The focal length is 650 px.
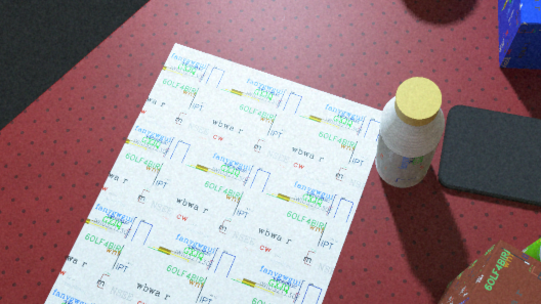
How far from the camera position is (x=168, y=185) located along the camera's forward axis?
1.844 feet

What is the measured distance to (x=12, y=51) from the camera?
1.492m

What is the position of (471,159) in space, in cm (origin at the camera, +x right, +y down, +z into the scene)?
(16.9, 0.6, 53.0)

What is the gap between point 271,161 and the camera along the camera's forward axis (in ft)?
1.832

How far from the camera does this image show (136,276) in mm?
540

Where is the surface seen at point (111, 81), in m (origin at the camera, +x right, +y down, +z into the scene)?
(-0.144, -0.065, 0.601)

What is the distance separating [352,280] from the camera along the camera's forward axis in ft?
1.701

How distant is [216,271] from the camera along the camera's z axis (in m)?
0.534

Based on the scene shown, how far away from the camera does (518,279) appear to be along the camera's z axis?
0.322 metres

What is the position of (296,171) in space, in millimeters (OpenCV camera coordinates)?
(23, 17, 553)

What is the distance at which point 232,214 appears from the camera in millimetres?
547

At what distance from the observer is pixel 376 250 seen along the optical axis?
524 millimetres
